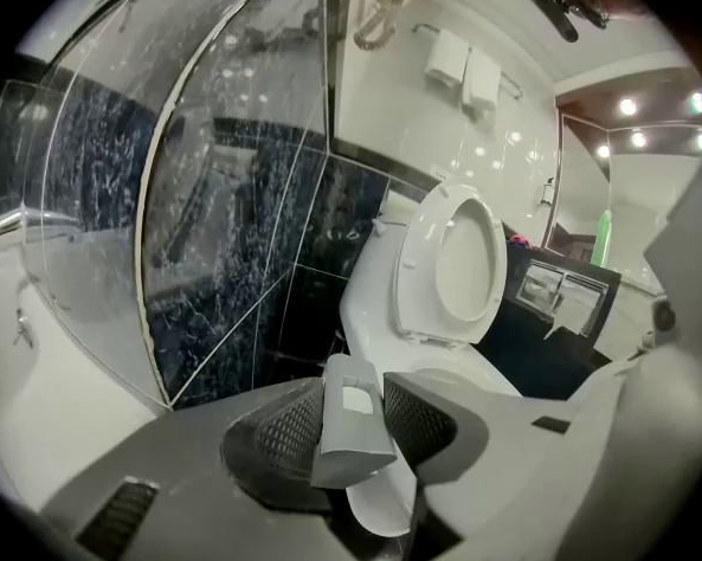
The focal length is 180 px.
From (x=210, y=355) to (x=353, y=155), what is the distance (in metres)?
0.661

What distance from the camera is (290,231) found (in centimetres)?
39.4

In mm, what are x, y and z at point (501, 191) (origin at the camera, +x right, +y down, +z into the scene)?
(673, -406, 614)

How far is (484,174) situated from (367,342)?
0.821m

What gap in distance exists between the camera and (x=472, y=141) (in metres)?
0.544

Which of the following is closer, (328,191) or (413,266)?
(413,266)

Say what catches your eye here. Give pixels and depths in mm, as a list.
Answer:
- grey flat-sided toilet brush handle [352,418]: 83 mm

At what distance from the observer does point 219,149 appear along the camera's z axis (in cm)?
8.8

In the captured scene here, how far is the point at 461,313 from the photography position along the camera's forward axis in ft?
1.388

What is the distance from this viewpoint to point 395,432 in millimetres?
76

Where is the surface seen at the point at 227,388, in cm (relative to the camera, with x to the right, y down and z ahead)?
(-18.6, 16.3, 21.1)

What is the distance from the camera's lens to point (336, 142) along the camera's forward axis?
52.2cm

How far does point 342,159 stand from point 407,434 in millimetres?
685

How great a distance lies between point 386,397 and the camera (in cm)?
9.2

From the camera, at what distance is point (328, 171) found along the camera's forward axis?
0.550 meters

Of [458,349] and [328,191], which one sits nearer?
[458,349]

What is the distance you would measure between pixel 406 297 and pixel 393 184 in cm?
43.4

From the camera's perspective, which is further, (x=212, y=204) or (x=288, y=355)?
(x=288, y=355)
